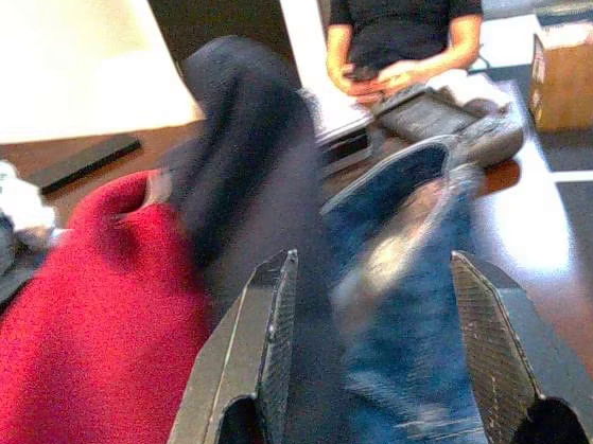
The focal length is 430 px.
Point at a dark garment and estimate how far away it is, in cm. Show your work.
Position in the image: (399, 4)
Opposite edges: (331, 13), (481, 13)
Size in pixels = 481 - 331 = 150 px
Actual size ~ 42.1 cm
Distance from the camera = focal length * actual size / size in pixels = 430 * 42.1 / 150 = 120.7 cm
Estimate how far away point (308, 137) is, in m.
0.169
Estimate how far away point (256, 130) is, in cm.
15.9
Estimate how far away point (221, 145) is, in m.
0.158
